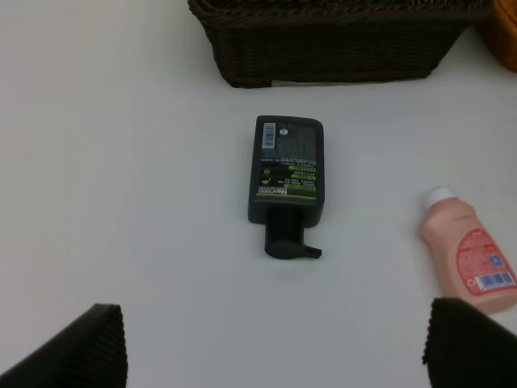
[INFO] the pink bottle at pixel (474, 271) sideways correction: Right: 0.16 m.
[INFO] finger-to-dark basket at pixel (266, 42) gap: 0.39 m.
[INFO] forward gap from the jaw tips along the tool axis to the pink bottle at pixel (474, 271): 0.22 m.
